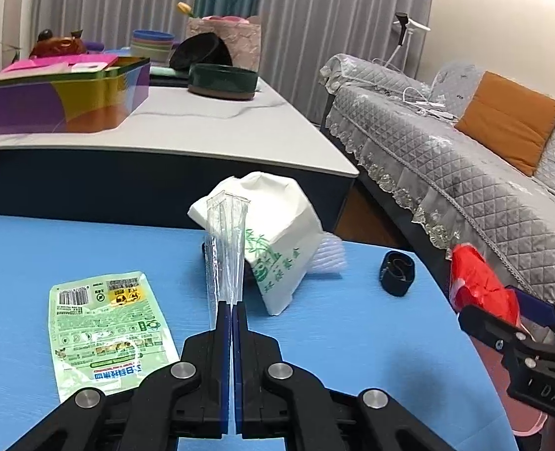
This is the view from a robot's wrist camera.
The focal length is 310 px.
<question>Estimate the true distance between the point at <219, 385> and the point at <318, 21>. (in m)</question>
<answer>2.281 m</answer>
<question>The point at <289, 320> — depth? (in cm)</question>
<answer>27.7 cm</answer>
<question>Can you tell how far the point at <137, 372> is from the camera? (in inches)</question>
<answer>7.3 in</answer>
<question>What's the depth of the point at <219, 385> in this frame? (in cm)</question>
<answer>7.4 cm</answer>
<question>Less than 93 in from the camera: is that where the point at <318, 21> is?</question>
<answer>yes</answer>
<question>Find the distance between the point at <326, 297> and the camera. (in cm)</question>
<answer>31.4 cm</answer>
